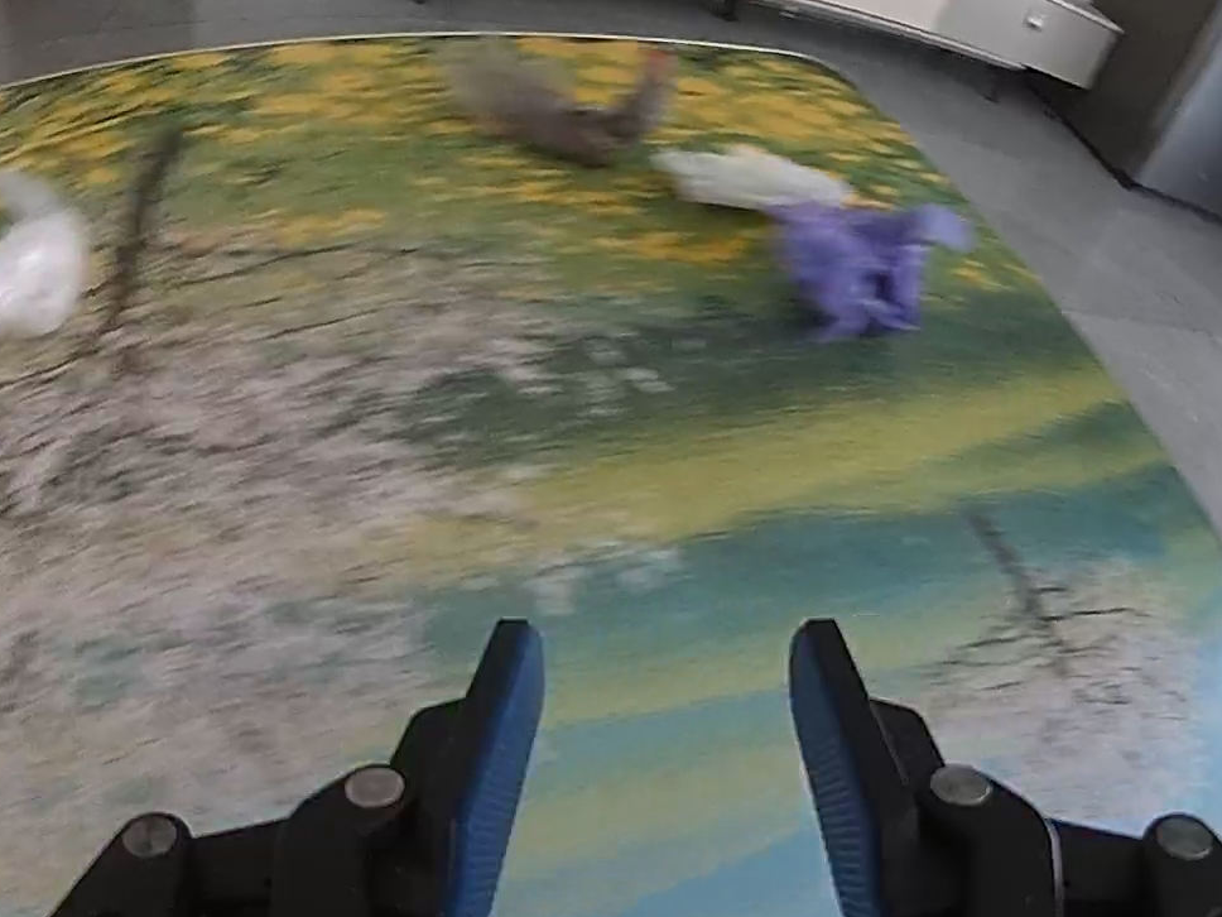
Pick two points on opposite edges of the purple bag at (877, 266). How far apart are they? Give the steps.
Real span ≈ 4.3 cm
Edge pixels: (869, 209), (886, 330)
Span in the image = √((886 − 869)² + (330 − 209)²) = 122 px
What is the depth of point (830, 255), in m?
0.231
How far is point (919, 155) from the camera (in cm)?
39.6
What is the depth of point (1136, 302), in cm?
140.1
